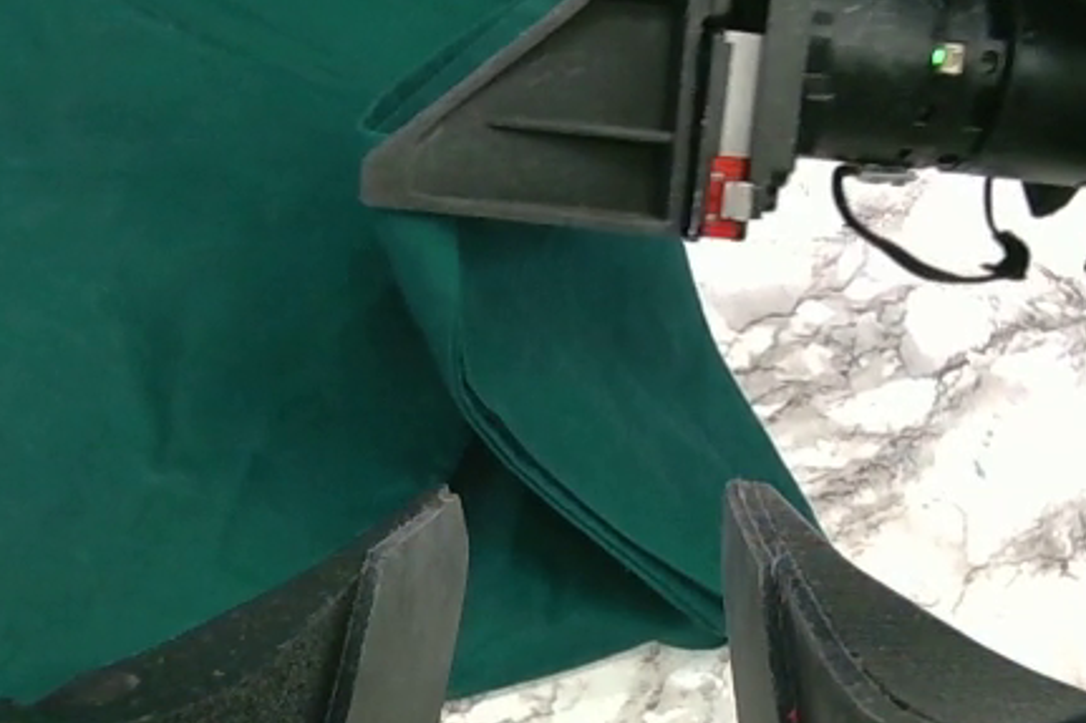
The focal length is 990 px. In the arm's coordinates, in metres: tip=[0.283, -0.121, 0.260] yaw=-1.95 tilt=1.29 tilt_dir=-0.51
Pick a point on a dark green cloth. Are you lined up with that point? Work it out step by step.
Dark green cloth: pixel (139, 1)
Spot straight below the gripper: (324, 666)
Offset right in the picture ≈ -0.105 m
Offset up in the picture ≈ 0.255 m
Picture right, in the arm's axes = (cos(yaw), sin(yaw)) = (cos(-1.95), sin(-1.95)) = (-0.370, -0.929)
Picture up, in the arm's axes = (-sin(yaw), cos(yaw)) = (0.929, -0.370)
Move = offset right · picture right + offset up · picture up = -0.105 · (-0.370, -0.929) + 0.255 · (0.929, -0.370) = (0.276, 0.003) m
New position = tip + move = (0.283, -0.121) + (0.276, 0.003) = (0.559, -0.118) m
Distance to move = √(0.276² + 0.003²) = 0.276 m
Lined up (within 0.02 m)? 0.276 ≥ 0.02, so no
